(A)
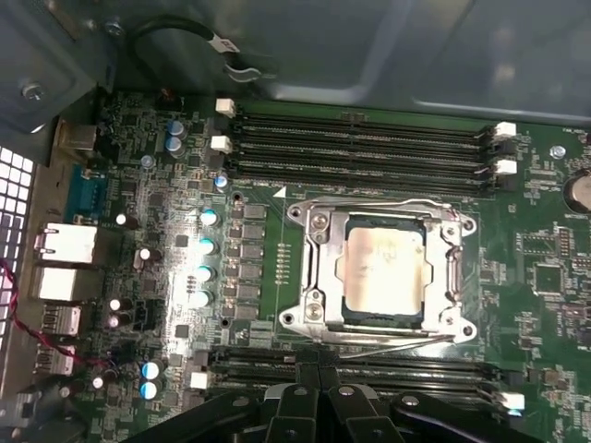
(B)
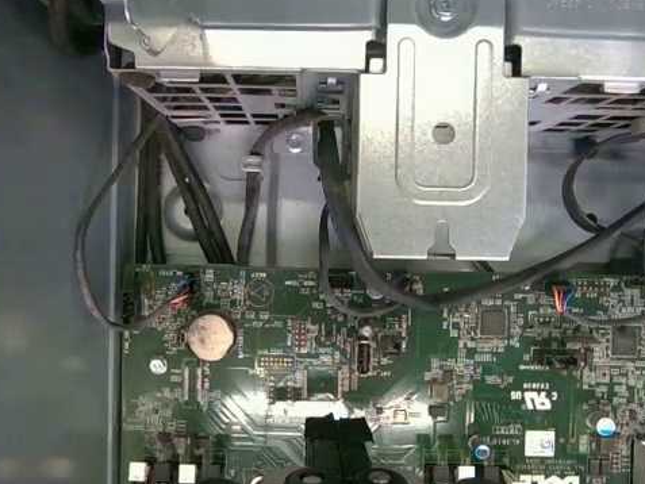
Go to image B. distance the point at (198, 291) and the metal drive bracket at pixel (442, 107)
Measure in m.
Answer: 0.134m.
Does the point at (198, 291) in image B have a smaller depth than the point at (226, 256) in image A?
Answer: No.
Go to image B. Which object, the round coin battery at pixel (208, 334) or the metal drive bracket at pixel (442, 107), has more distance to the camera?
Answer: The round coin battery.
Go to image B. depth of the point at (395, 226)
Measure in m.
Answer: 0.153m.
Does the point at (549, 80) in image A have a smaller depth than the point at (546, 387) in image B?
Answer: Yes.
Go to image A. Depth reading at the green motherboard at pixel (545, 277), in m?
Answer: 0.199m.
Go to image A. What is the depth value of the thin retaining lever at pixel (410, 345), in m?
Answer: 0.189m.
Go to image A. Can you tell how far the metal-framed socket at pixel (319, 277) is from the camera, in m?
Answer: 0.189m.
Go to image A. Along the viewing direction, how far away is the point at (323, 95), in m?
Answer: 0.205m.
